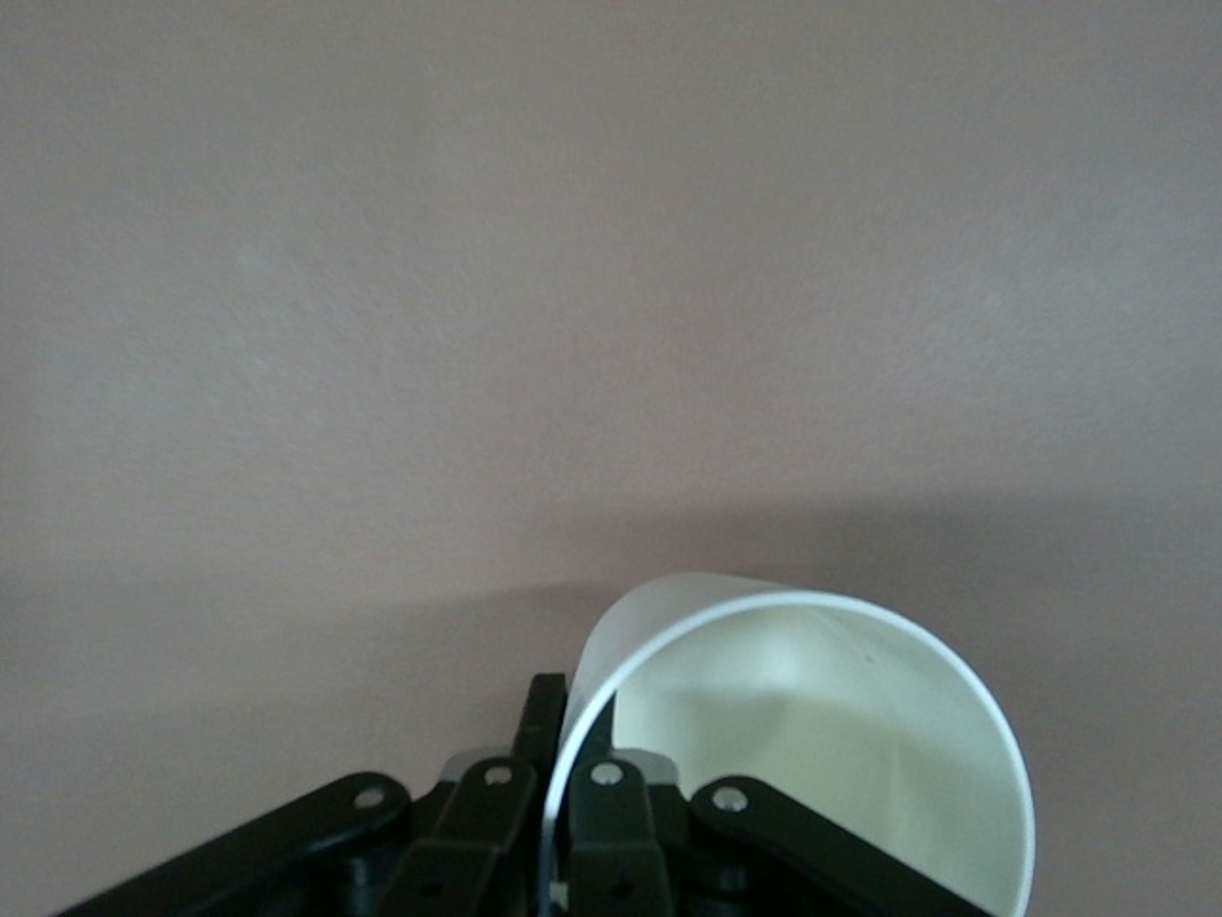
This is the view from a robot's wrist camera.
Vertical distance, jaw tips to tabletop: 6.9cm.
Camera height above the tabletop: 23.3cm.
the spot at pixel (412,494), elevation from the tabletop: 0.0cm.
